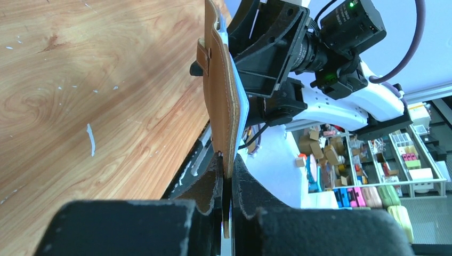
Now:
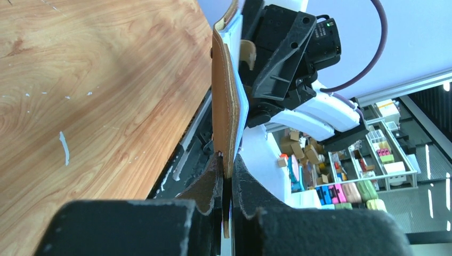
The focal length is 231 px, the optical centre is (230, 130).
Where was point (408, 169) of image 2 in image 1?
[436, 177]
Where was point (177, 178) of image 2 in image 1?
[195, 174]
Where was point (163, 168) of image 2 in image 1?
[182, 163]
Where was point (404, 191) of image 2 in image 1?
[430, 199]
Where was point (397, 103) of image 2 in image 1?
[428, 106]
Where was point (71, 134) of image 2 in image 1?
[98, 127]
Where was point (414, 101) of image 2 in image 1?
[448, 105]
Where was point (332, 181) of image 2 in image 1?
[351, 183]
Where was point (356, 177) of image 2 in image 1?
[377, 181]
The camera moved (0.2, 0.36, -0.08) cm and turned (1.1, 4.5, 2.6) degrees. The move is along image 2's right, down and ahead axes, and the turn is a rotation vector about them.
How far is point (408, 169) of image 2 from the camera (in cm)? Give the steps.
In image 1: (436, 177)
Lens distortion: small
Corrected for the turn = (436, 177) rotated by (-1.1, -4.5, -2.6) degrees = (408, 170)
Disparity in y = 170 - 169 = 1 px, too small to triangulate
Depth by eye ≈ 378.2 cm
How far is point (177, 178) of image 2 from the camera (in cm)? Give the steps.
In image 1: (195, 174)
Lens distortion: small
Corrected for the turn = (195, 174) rotated by (-1.1, -4.5, -2.6) degrees = (178, 181)
Disparity in y = 181 - 178 = 3 px, too small to triangulate
Depth by eye ≈ 35.8 cm
